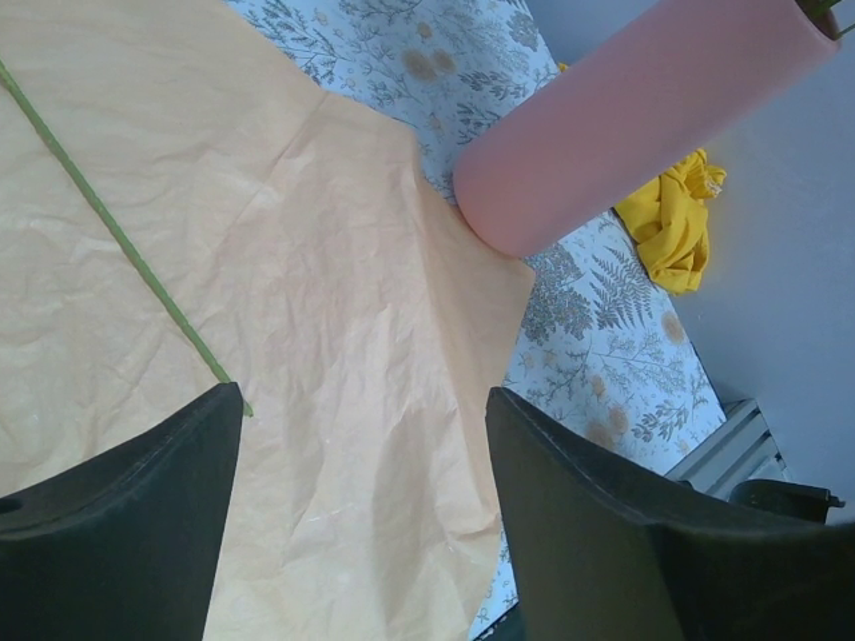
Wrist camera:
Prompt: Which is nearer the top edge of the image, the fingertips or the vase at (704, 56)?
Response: The vase at (704, 56)

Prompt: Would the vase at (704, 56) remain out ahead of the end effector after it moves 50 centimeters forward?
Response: No

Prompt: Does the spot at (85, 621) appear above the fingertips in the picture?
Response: No

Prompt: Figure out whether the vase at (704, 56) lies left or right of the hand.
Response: Right

